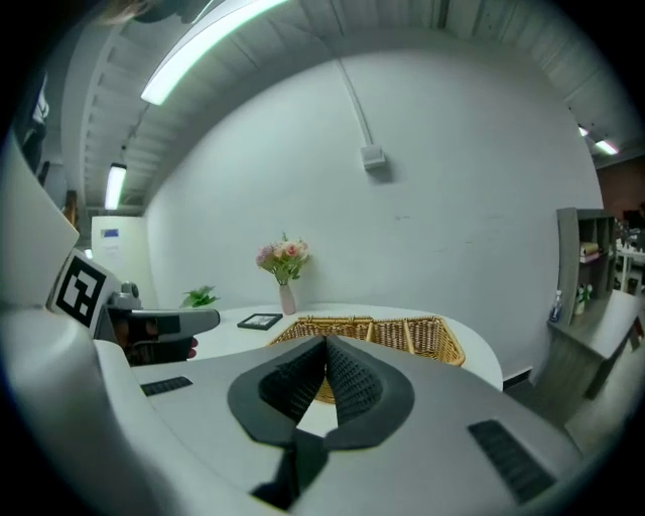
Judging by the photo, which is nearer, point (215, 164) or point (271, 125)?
point (271, 125)

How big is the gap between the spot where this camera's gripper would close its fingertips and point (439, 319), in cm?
26.9

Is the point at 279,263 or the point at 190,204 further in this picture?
the point at 190,204

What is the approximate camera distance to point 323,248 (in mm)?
693

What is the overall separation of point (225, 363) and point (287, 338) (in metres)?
0.27

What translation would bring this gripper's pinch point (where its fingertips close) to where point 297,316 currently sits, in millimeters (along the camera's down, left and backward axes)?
(184, 108, -492)

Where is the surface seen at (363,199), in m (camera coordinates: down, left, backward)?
(-0.261, -0.162, -0.619)

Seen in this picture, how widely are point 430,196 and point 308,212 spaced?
1.786ft

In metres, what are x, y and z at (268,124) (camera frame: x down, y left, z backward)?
(-0.834, 0.352, -0.721)

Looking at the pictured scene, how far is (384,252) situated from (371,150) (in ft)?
1.43

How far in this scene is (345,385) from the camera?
0.08 m

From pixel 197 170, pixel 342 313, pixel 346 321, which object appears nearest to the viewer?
pixel 346 321

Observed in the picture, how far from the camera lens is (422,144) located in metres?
0.51

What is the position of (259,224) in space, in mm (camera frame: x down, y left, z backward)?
(-195, 365, -787)

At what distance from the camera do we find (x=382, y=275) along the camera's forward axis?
2.050 ft

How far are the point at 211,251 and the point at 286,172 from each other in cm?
77.1

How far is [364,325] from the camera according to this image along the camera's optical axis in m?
0.30

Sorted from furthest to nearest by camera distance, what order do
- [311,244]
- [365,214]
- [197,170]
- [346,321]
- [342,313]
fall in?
[197,170] > [311,244] > [365,214] > [342,313] > [346,321]

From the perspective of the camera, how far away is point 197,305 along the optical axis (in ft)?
1.83

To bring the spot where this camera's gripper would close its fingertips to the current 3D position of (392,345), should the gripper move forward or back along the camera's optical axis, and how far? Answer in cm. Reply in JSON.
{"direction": "forward", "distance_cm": 17.1}

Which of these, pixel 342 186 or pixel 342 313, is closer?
pixel 342 313

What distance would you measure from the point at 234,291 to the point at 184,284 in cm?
77.8

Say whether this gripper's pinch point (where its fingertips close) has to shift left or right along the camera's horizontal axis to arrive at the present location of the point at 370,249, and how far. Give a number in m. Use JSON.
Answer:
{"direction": "right", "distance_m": 0.197}

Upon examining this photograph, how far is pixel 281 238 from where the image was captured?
29.63 inches

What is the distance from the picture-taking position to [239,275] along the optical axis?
0.87 m

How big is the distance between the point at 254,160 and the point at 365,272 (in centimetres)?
89.2

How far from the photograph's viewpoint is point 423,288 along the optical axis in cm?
57.6
